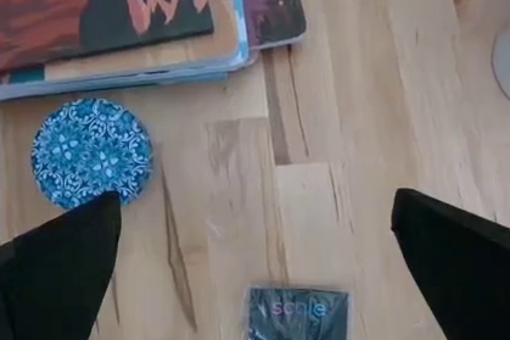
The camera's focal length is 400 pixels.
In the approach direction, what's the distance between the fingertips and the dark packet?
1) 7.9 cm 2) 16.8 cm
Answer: 1) 7.9 cm
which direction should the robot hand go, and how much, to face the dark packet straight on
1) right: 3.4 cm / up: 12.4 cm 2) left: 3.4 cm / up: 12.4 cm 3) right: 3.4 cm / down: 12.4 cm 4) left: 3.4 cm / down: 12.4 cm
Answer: 3) right: 3.4 cm / down: 12.4 cm
